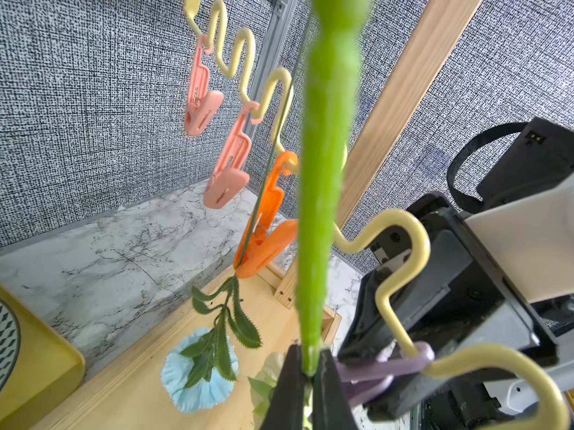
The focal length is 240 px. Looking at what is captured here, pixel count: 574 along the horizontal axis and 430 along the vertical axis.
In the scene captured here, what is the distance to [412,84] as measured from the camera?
0.892 feet

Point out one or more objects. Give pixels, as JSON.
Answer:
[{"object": "orange clip", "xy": [265, 251]}, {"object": "blue flower", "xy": [198, 375]}]

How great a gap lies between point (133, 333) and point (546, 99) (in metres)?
0.839

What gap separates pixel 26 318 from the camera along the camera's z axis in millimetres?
329

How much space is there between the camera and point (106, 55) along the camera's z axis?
15.32 inches

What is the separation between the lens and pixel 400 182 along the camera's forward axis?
623 millimetres

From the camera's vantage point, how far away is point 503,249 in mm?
116

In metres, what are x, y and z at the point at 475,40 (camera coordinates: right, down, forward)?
(0.382, -0.332, 0.464)

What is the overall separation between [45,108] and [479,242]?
20.84 inches

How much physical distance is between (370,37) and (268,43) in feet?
0.832

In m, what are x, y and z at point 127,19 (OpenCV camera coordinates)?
(-0.237, -0.275, 0.383)

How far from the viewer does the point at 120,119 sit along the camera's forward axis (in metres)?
0.457

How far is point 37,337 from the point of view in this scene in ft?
1.056

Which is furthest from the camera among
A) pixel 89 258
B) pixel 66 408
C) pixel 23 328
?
pixel 89 258

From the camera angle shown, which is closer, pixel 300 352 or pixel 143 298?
pixel 300 352

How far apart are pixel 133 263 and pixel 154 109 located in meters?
0.283

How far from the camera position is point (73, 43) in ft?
1.155
